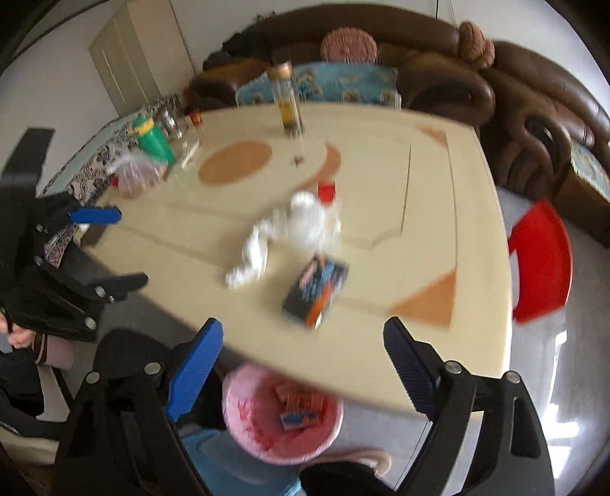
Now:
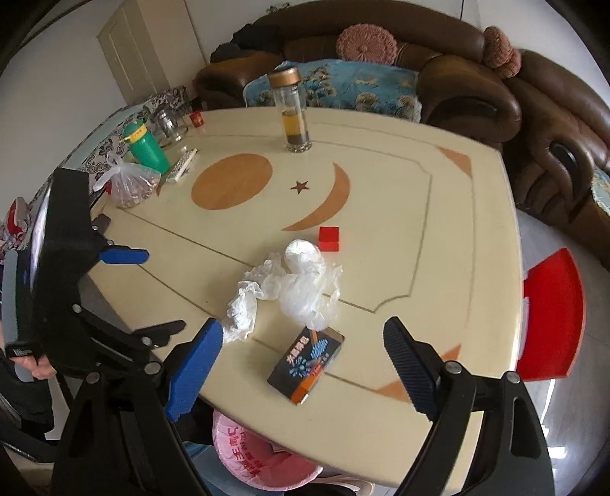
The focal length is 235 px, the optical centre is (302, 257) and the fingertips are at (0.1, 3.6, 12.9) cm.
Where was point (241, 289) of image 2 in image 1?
[255, 227]
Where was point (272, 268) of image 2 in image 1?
[279, 217]
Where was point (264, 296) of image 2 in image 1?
[274, 236]
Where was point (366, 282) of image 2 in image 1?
[362, 223]
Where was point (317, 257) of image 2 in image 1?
[318, 206]
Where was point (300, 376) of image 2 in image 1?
[312, 299]
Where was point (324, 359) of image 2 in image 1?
[333, 280]
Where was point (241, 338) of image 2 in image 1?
[254, 278]
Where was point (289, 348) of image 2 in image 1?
[300, 277]
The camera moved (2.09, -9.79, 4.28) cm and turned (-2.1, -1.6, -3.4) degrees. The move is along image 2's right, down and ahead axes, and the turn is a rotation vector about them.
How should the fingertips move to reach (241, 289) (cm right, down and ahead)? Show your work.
Same point in image 1: (255, 227)
Lens distortion: small
Without the rotation = (255, 227) rotated by (2.1, 1.6, 3.4) degrees = (264, 216)
Parallax in y = 216 - 289 = -73 px
Pixels from centre = 216 - 257 = -41 px
Depth = (focal length * move down - pixels from centre * move ahead) / parallax = (235 * (-9.79) - (-41) * 4.28) / (-73) = (-2300.65 - (-175.48)) / (-73) = -2125.17 / (-73) = 29.1 cm
Right of the camera ≈ -7.7 cm
Down from the camera ≈ 4.0 cm
Offset = (right, down, depth) - fingertips = (-7.7, 4.0, 29.1) - (0.1, 3.6, 12.9) = (-7.8, 0.4, 16.2) cm
Is that point where the fingertips would close? no
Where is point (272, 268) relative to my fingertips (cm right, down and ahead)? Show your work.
Same point in image 1: (279, 217)
Lens distortion: small
Without the rotation = (279, 217) rotated by (2.1, 1.6, 3.4) degrees = (288, 207)
Parallax in y = 207 - 268 = -61 px
Pixels from centre = 207 - 257 = -50 px
Depth = (focal length * move down - pixels from centre * move ahead) / parallax = (235 * (-9.79) - (-50) * 4.28) / (-61) = (-2300.65 - (-214)) / (-61) = -2086.65 / (-61) = 34.2 cm
Right of the camera = (x - centre x) * depth / focal length = (272 - 302) * 34.2 / 235 = -4.4 cm
Down from the camera = (y - centre y) * depth / focal length = (268 - 257) * 34.2 / 235 = 1.6 cm
Offset = (right, down, depth) - fingertips = (-4.4, 1.6, 34.2) - (0.1, 3.6, 12.9) = (-4.5, -2.0, 21.3) cm
Is that point where the fingertips would close? no
